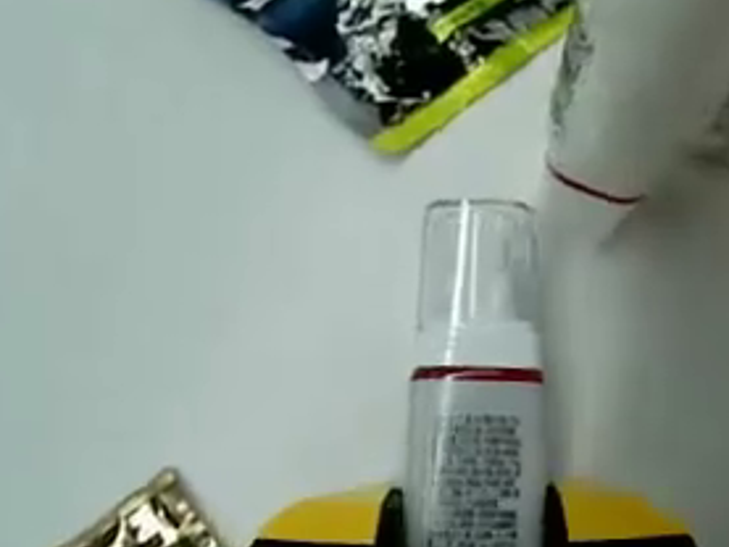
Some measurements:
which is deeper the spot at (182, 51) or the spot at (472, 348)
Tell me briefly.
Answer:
The spot at (182, 51), by depth.
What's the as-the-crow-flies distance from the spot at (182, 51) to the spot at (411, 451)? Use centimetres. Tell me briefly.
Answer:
About 16.2 centimetres.
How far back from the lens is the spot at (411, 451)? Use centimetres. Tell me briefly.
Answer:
It's about 11.0 centimetres away.
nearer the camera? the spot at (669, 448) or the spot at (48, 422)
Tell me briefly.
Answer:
The spot at (669, 448) is nearer the lens.
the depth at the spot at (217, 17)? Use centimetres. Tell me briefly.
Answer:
19.3 centimetres, roughly.
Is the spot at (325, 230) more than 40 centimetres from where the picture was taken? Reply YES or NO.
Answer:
NO
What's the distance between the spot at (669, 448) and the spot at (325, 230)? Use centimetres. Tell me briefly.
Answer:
It comes to 10.9 centimetres.
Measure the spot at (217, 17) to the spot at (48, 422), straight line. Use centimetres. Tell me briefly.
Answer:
I get 15.3 centimetres.
